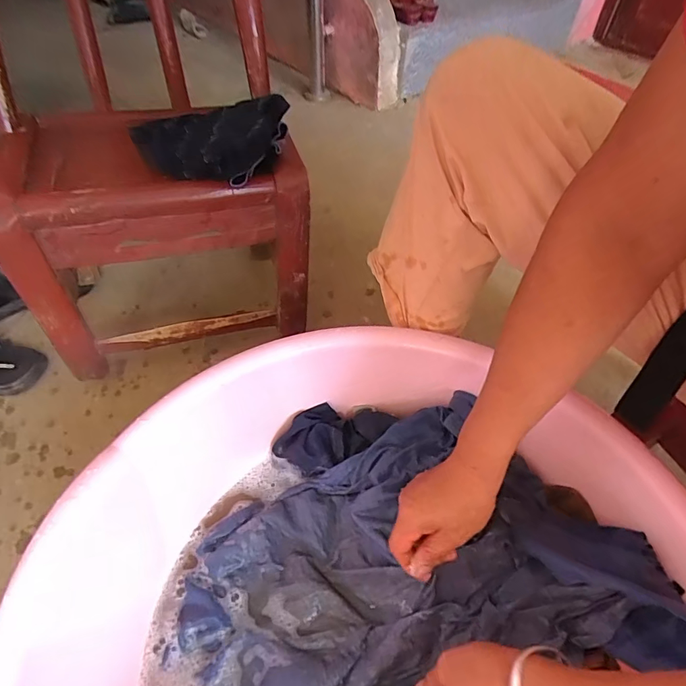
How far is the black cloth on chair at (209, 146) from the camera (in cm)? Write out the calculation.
Edge pixels: (131, 140), (290, 105)
True size: about 19.7 cm
Apparent size = sqrt((290 - 131)^2 + (140 - 105)^2) = 163 px
Focal length: about 430 px
Distance from the camera = focal length * true size / apparent size = 430 * 19.7 / 163 = 52.0 cm
